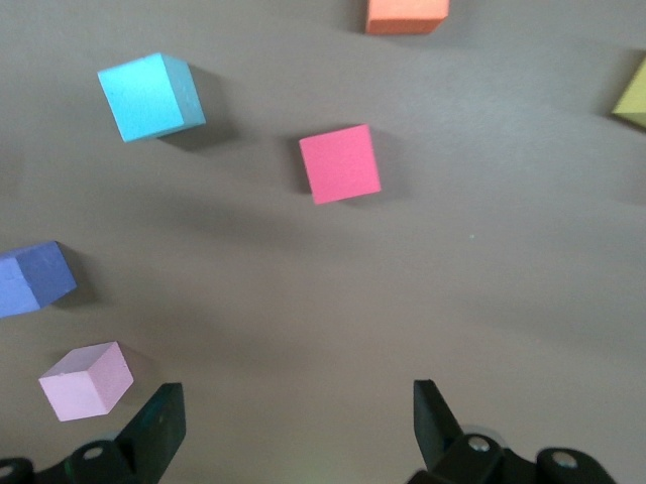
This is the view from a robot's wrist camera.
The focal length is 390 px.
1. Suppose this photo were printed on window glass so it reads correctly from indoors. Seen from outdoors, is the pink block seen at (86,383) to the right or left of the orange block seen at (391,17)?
right
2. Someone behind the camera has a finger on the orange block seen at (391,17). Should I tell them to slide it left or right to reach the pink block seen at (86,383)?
left
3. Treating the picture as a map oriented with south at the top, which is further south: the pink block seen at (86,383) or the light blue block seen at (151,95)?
the light blue block
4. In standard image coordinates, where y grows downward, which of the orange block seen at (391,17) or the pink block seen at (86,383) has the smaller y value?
the orange block
